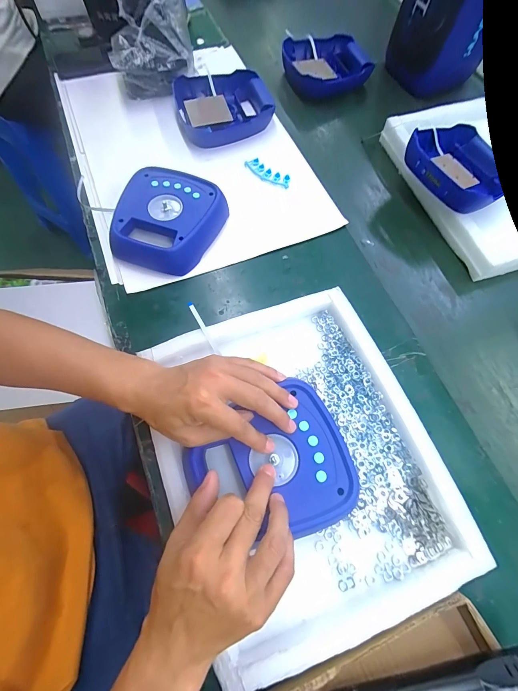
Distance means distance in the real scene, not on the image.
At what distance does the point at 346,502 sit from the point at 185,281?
364 millimetres

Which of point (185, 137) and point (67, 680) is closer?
point (67, 680)

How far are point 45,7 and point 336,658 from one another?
4.217 feet

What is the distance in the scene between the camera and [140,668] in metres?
0.255

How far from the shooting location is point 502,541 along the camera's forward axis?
359 millimetres

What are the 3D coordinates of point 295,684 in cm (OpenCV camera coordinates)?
(3.3, 30.7, 28.1)

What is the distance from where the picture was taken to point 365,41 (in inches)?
39.75

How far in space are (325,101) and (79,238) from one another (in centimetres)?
108.0

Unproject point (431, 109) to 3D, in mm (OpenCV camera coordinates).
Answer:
(325, -444, 585)

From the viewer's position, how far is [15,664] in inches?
13.34

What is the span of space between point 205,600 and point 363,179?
0.678m

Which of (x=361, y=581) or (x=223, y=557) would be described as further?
(x=361, y=581)

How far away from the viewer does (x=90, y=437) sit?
1.901ft

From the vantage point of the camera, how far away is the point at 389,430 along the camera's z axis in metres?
0.377

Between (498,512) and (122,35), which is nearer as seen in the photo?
(498,512)

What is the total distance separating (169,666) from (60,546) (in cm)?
23.6

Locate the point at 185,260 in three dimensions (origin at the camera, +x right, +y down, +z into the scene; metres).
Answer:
(-0.112, -0.131, 0.474)

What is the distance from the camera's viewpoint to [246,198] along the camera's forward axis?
0.751m

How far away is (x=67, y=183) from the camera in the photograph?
3.856ft

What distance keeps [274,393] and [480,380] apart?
1.004ft

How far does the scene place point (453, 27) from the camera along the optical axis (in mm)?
570

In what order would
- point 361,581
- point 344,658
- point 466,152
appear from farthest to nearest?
point 466,152
point 361,581
point 344,658

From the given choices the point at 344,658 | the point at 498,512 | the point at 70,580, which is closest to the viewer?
the point at 344,658
